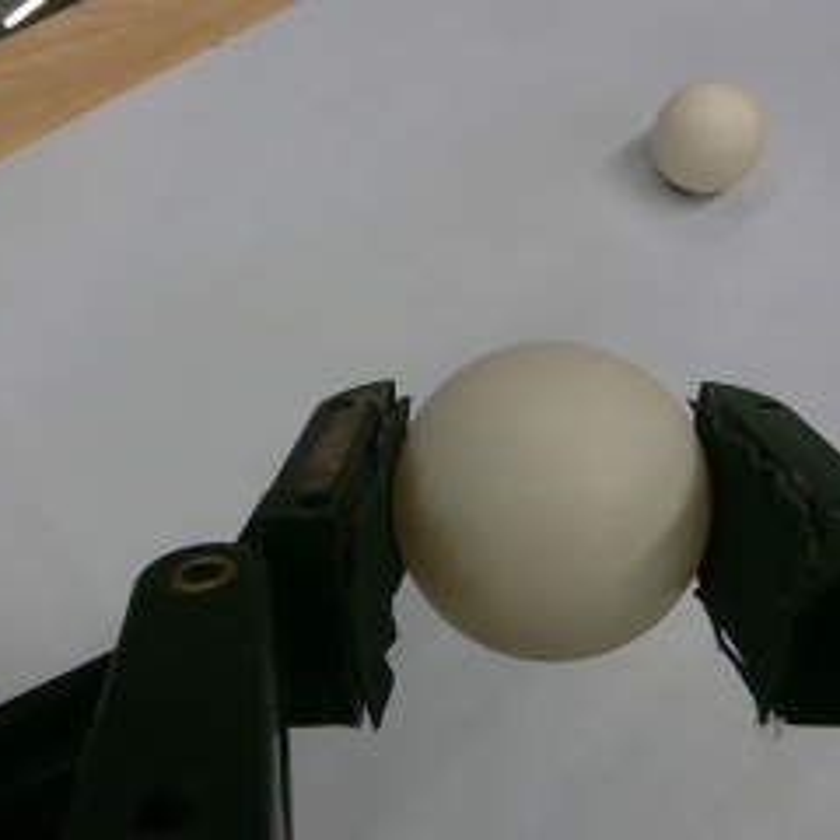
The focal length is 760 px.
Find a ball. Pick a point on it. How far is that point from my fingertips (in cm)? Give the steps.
Where the fingertips would meet: pixel (540, 471), depth ≈ 11.4 cm
Ball: pixel (551, 474), depth ≈ 8.0 cm
Forward = object depth − fingertip depth = 8.0 − 11.4 = -3.4 cm
Right of the fingertips ≈ -0.2 cm
Down from the fingertips ≈ -0.2 cm
Straight-line distance = √(forward² + right² + down²) = √((-3.4)² + (-0.2)² + (-0.2)²) = 3.4 cm
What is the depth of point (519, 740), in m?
0.204
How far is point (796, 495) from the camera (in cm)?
7.6
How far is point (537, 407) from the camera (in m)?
0.085
